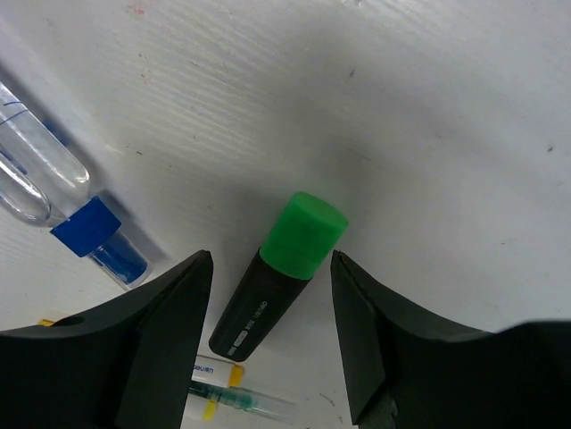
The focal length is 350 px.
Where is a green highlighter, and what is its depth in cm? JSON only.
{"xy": [310, 225], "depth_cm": 14.2}
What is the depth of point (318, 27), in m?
0.12
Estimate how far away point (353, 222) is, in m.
0.15
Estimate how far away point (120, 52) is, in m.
0.13
